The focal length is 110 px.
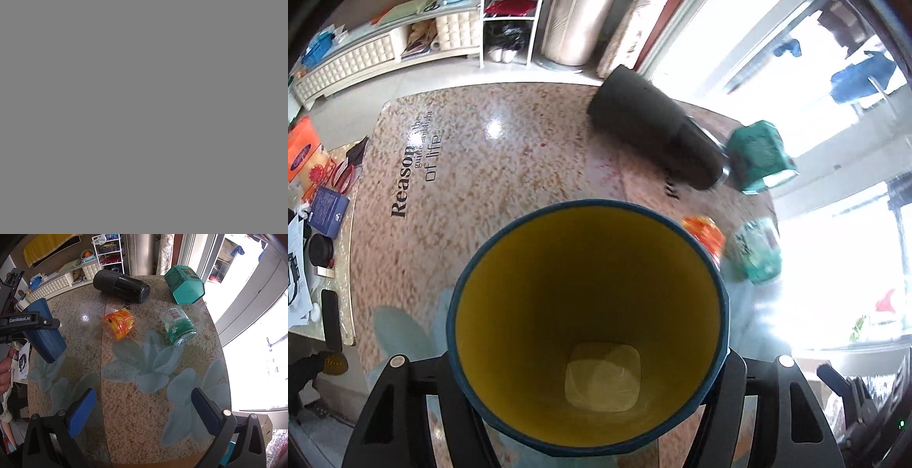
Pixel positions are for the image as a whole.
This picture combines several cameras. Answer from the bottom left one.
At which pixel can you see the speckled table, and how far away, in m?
(136,424), 0.207 m

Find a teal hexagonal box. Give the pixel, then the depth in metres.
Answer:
[186, 284], 0.241 metres

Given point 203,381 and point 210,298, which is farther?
point 210,298

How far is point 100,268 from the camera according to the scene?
116.7 centimetres

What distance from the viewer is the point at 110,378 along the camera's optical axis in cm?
24.3

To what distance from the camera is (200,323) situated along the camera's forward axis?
29.6 cm

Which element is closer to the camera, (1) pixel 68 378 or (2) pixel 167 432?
(2) pixel 167 432

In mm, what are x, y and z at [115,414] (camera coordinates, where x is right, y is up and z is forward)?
(-63, -139, 214)

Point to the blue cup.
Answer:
(45,332)

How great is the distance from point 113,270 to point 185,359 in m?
1.633

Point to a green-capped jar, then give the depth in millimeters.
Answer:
(177, 326), 220 millimeters

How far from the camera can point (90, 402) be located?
0.304ft

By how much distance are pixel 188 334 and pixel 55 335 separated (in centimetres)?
26.3

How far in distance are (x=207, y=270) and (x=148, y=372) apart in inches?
39.10

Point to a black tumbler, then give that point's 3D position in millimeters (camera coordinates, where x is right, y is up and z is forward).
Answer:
[121,286], at (-61, 177, 268)

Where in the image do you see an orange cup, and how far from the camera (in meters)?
[118,324], 0.222 meters

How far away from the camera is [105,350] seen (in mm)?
267

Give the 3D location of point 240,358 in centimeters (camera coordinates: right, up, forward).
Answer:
(57.9, -4.1, 49.0)

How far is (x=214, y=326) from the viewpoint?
0.294 m

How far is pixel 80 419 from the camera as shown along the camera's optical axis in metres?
0.068

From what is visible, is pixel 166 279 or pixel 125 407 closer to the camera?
pixel 125 407

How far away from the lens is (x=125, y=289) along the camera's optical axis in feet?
0.886

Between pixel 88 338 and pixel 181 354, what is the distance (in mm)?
248
